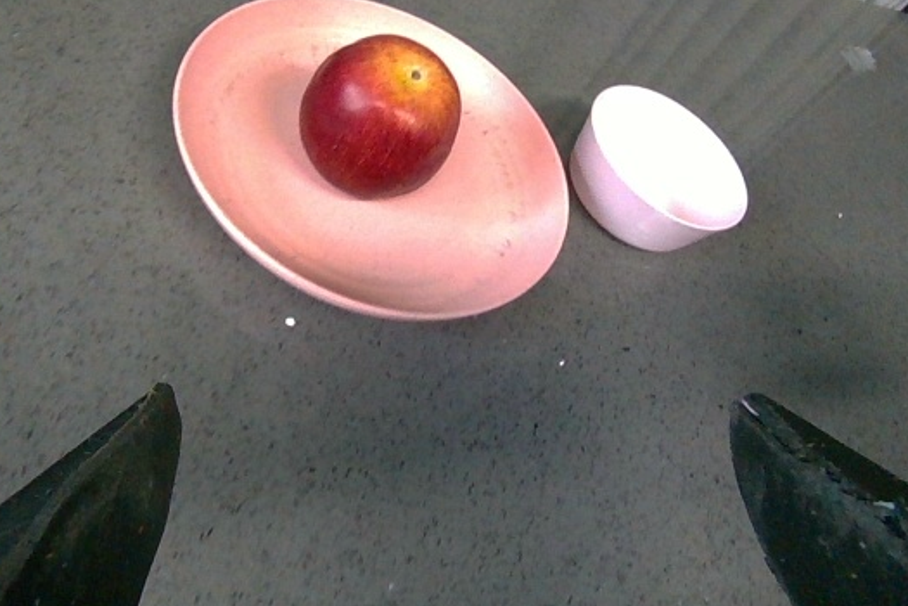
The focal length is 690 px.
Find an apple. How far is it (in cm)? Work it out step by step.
Position in the image: (379, 103)
Opposite edges: (344, 188), (417, 41)
Span in pixels = sqrt((417 - 344)^2 + (188 - 41)^2) = 164 px
Actual span ≈ 8.0 cm
Distance from the camera = focal length * actual span / span in pixels = 690 * 8.0 / 164 = 33.7 cm
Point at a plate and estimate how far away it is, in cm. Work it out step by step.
Position in the image: (448, 250)
Opposite edges: (182, 65), (558, 253)
Span in pixels = sqrt((558 - 182)^2 + (253 - 65)^2) = 420 px
Actual span ≈ 21.5 cm
Distance from the camera = focal length * actual span / span in pixels = 690 * 21.5 / 420 = 35.3 cm
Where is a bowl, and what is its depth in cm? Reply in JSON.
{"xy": [656, 177], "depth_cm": 48.0}
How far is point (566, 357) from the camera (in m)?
0.362
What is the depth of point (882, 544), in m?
0.073
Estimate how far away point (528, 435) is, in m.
0.326
